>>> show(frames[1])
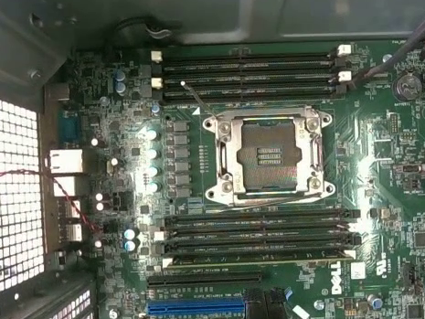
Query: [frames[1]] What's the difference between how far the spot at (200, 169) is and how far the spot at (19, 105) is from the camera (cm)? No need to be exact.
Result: 5
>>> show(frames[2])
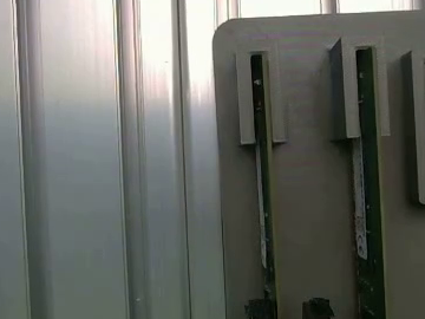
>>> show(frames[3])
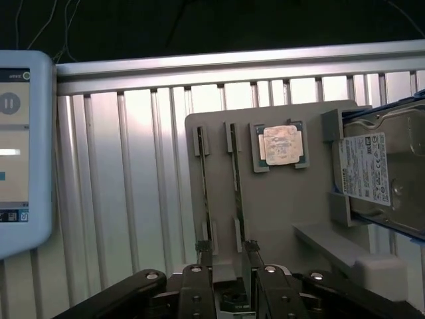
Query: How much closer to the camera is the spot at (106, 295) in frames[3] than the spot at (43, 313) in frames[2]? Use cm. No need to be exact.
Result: 11
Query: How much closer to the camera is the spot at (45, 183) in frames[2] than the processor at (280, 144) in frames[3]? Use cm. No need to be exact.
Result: 10
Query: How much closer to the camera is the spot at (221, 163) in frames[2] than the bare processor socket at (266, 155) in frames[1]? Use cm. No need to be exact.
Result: 10
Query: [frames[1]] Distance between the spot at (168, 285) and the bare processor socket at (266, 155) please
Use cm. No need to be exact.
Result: 13
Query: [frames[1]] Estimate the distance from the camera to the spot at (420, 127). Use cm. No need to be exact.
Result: 28
